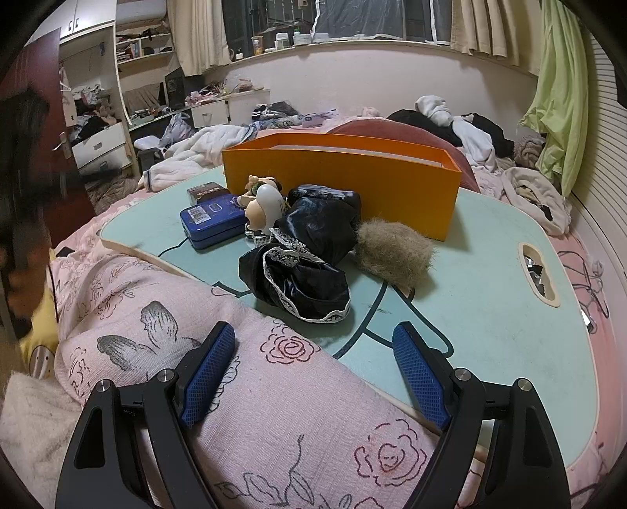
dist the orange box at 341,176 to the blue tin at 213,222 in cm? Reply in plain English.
I'd say 11.7 cm.
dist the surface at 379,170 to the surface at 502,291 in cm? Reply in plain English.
I'd say 14.2 cm.
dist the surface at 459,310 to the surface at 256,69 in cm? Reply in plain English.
I'd say 195.8 cm.
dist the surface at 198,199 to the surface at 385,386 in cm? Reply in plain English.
I'd say 26.0 cm.
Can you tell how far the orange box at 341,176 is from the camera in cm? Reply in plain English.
Approximately 19.5 cm.
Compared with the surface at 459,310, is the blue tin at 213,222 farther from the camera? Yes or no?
Yes.
